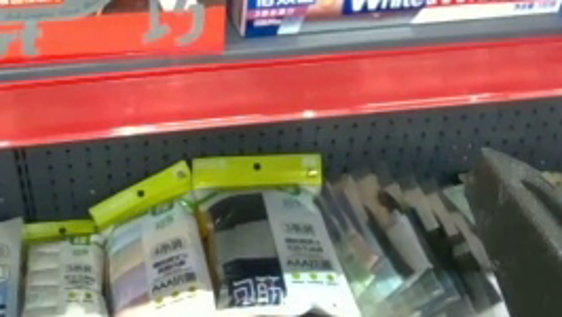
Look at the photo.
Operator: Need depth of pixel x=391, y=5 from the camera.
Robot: 47.3 centimeters
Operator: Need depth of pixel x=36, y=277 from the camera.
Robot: 73.3 centimeters
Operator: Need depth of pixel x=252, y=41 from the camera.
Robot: 45.3 centimeters
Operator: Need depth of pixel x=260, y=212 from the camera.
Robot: 77.2 centimeters
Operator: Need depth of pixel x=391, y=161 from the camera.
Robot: 94.1 centimeters
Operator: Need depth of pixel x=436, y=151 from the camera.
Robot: 95.5 centimeters
